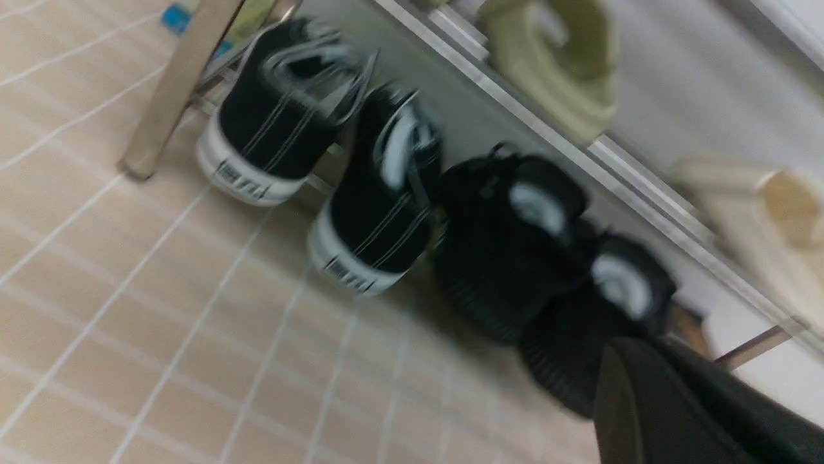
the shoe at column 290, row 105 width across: 2.7 inches
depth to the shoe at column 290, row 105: 13.8 inches
